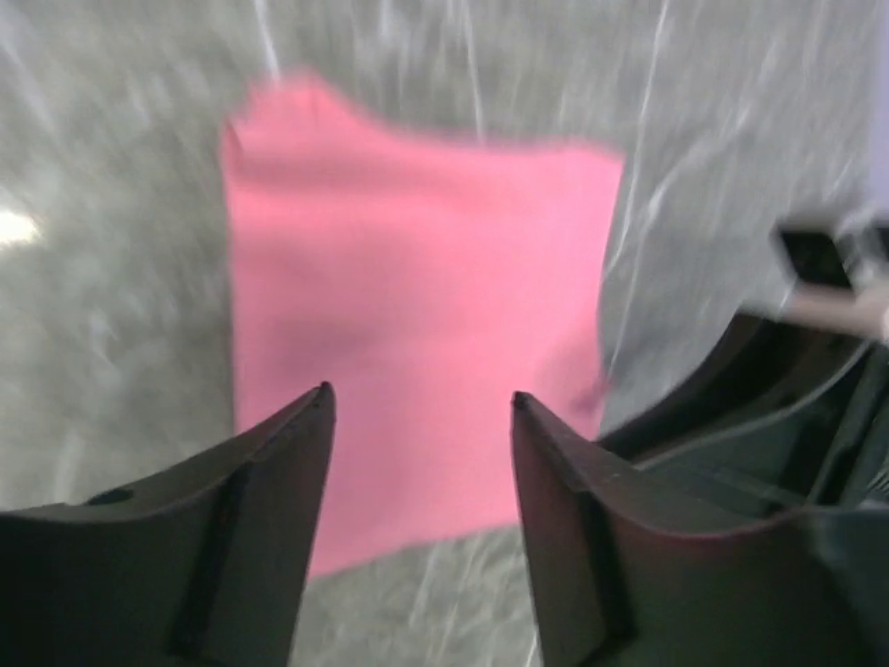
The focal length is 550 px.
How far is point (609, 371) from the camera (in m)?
0.377
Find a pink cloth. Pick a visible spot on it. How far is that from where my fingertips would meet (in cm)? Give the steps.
Where the fingertips would meet: pixel (420, 401), depth ≈ 14.9 cm
Pink cloth: pixel (414, 271), depth ≈ 27.2 cm
Ahead = object depth - fingertip depth = 27.2 - 14.9 = 12.3 cm
Right of the fingertips ≈ -0.8 cm
Down from the fingertips ≈ -5.0 cm
Total distance = sqrt(ahead^2 + right^2 + down^2) = sqrt(12.3^2 + (-0.8)^2 + (-5.0)^2) = 13.3 cm
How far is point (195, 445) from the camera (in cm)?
23.0
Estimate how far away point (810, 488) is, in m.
0.228
